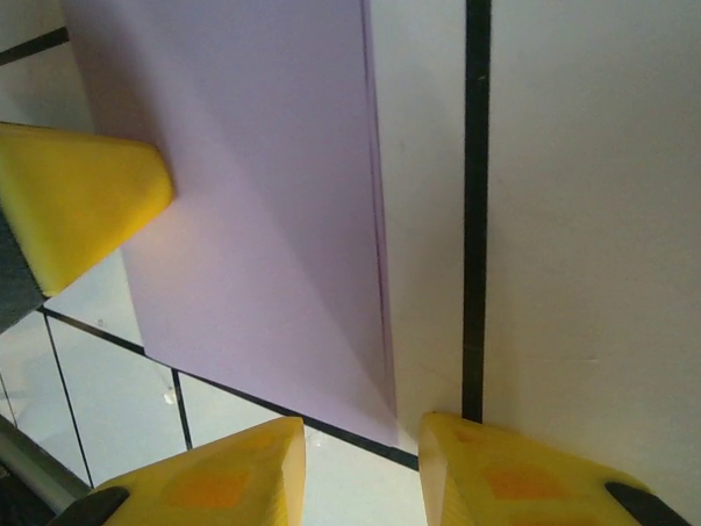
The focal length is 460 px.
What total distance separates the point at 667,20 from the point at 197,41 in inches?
3.50

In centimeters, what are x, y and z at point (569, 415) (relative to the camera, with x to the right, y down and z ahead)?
(3.6, 2.5, 7.4)

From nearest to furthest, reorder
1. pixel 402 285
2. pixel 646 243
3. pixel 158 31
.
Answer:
1. pixel 646 243
2. pixel 402 285
3. pixel 158 31

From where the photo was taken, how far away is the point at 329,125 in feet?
0.286

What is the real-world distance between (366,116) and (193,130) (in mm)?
50

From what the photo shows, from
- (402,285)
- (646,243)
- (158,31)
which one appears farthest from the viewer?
(158,31)

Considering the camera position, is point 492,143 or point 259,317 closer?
point 492,143

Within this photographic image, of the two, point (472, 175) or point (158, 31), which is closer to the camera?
point (472, 175)

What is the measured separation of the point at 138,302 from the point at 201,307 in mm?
35

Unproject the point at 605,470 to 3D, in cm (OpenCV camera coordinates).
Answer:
(3.7, 3.0, 6.6)

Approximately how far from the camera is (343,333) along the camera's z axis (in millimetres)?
99

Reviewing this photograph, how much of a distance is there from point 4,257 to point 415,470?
96 millimetres

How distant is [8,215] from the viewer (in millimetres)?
90

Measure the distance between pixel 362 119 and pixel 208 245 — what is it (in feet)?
0.189

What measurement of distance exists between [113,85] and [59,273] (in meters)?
0.059

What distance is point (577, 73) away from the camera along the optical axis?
6.1cm

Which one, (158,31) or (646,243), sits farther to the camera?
(158,31)

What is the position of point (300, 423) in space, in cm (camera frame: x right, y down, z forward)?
(-1.0, 3.1, 8.9)

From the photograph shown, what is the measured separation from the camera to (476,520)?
2.17 inches

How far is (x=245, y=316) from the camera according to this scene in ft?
0.387

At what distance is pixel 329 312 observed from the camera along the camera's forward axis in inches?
3.94

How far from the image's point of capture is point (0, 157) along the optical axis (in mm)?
87

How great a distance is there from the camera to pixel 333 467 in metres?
0.114
